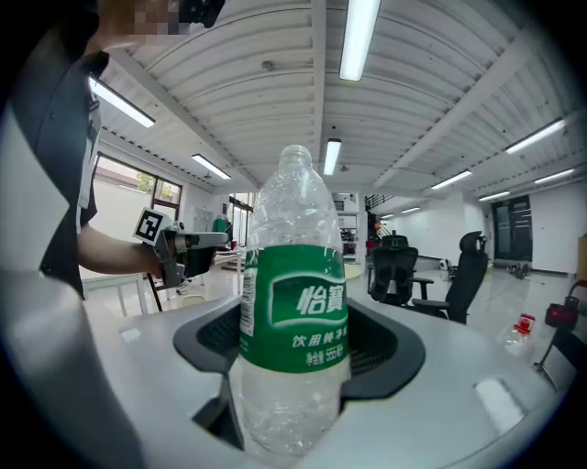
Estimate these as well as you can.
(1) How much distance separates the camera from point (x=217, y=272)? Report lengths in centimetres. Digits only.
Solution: 359.6
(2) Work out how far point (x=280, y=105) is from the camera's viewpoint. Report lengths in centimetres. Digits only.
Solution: 153.7
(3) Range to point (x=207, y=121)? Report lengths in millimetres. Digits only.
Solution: 1667
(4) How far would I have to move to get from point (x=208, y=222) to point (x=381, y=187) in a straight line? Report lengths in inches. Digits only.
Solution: 229.5
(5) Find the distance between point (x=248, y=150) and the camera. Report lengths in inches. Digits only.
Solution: 104.2
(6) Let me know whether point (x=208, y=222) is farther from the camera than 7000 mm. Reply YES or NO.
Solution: NO
